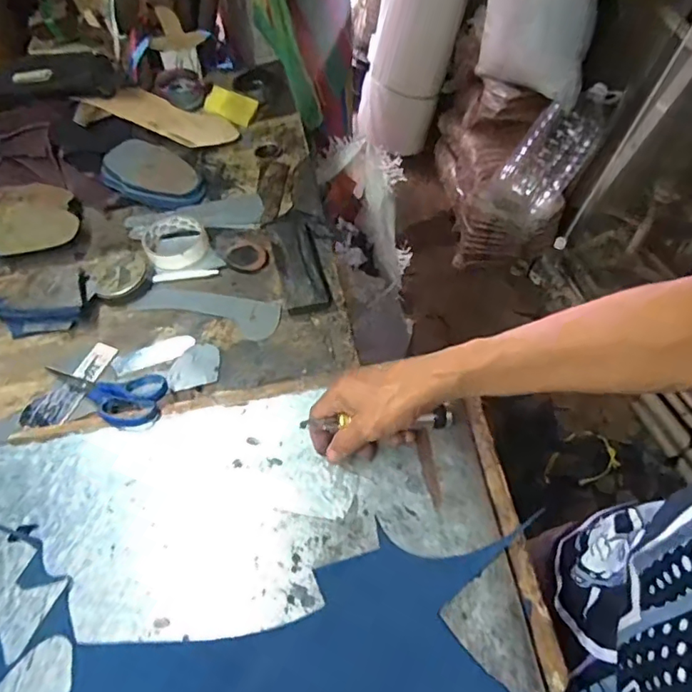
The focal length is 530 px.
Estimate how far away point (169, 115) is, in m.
0.875
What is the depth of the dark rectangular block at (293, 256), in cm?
70.3
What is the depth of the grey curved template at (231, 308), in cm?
67.1
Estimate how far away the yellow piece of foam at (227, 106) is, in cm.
92.3
